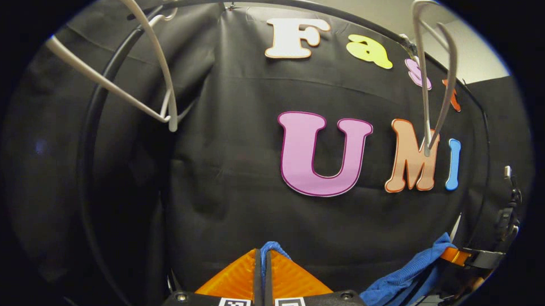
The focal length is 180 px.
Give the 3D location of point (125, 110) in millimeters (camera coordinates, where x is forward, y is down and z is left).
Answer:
(226, -91, 248)

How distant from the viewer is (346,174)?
0.523 meters

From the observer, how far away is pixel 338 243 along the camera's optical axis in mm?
487

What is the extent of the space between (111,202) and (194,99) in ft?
1.322

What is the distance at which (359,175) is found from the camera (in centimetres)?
52.1

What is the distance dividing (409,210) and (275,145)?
56.5 cm

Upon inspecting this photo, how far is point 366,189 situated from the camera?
516mm

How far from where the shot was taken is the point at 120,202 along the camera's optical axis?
0.249m

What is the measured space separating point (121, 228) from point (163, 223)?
0.177 metres

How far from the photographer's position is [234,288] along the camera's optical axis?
7.3cm

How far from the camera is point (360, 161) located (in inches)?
20.63

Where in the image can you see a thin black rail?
(264, 1)

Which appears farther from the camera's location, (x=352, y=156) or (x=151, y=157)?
(x=352, y=156)

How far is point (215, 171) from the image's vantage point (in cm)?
49.6

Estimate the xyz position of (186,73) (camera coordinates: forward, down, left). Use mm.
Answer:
(414, -258, 232)

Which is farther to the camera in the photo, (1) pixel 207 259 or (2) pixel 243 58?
(2) pixel 243 58

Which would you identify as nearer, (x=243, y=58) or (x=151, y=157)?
(x=151, y=157)

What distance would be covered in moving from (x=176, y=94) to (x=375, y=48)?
81.9cm
